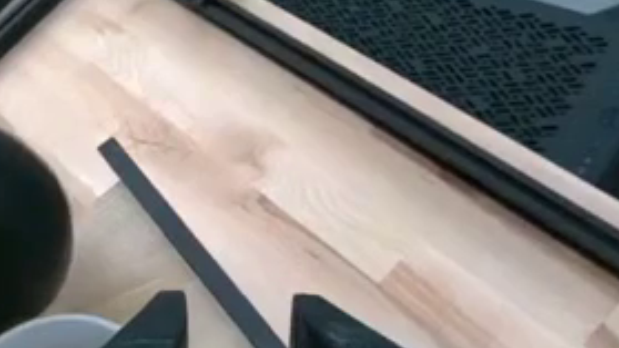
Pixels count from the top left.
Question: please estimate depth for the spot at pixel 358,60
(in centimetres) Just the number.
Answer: 59.8

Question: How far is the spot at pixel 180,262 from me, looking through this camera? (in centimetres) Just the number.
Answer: 37.2

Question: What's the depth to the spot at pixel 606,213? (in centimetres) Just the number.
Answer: 50.4

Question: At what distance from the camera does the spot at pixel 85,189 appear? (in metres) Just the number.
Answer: 0.585

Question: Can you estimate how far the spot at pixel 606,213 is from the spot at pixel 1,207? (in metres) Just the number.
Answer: 0.391

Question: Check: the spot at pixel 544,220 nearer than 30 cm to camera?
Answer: nope

